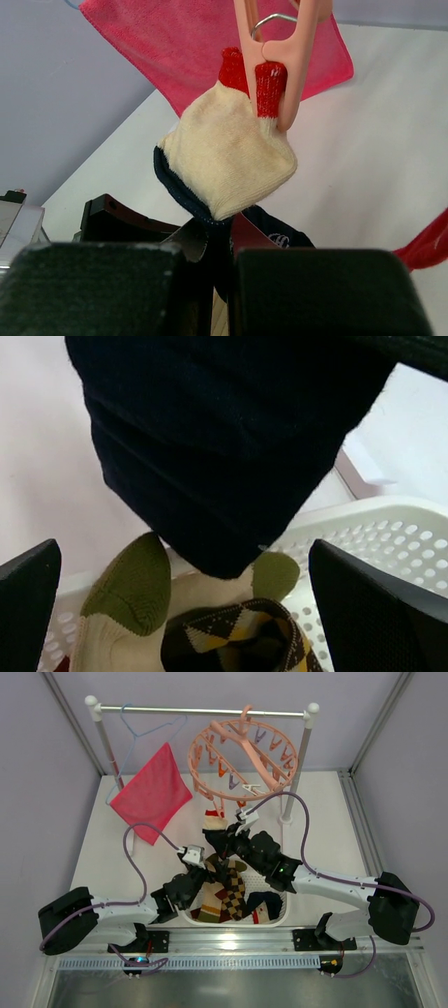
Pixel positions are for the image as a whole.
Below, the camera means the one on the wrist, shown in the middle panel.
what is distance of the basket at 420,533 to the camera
around 30.0 cm
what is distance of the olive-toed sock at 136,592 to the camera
around 17.5 cm
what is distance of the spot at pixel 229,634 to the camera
around 23.3 cm
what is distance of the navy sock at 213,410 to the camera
around 9.7 cm
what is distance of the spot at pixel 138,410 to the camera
around 10.4 cm
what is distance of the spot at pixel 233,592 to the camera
around 23.3 cm
